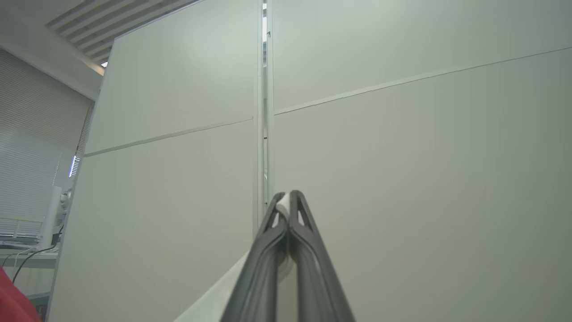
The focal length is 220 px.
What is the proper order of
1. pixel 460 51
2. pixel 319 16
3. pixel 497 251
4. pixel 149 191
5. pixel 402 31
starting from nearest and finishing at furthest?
1. pixel 497 251
2. pixel 460 51
3. pixel 402 31
4. pixel 319 16
5. pixel 149 191

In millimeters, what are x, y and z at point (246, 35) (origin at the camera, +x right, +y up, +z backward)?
(-103, 387, -582)

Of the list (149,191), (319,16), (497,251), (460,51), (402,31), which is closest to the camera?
(497,251)

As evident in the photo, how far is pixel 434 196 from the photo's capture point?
33.7 centimetres

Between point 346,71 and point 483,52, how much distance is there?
0.801 ft

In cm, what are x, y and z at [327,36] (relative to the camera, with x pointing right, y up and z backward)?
(9.8, 32.6, -49.2)

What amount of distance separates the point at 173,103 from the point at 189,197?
27.8 centimetres

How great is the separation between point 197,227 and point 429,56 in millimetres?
584

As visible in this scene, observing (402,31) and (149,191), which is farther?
(149,191)

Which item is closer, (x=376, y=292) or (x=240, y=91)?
(x=376, y=292)

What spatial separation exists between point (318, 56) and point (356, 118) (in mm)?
182

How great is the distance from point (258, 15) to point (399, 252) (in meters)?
0.675

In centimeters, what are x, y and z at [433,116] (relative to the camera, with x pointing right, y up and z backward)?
(25.4, 10.9, -36.9)

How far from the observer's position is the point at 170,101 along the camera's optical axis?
24.23 inches

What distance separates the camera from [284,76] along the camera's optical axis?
0.500m

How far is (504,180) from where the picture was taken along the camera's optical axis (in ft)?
1.036

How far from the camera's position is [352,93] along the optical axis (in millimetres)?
429

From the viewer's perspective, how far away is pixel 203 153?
1.696 feet

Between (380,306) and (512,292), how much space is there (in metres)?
0.179

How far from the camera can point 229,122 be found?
51.5cm

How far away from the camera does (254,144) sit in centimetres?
50.5

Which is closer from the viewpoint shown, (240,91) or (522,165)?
(522,165)

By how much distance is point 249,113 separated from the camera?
506 mm
